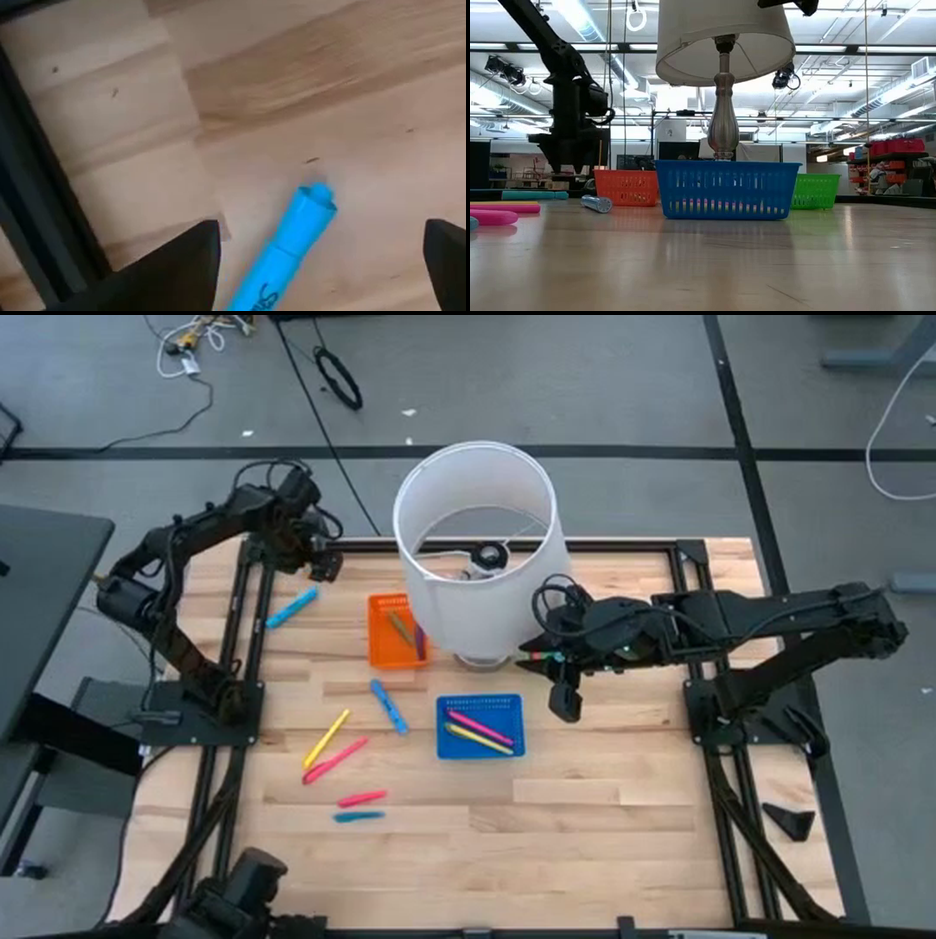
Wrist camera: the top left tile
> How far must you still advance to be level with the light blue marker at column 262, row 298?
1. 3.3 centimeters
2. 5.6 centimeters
1. 3.3 centimeters
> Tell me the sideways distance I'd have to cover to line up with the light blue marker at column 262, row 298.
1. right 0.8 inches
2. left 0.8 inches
2. left 0.8 inches
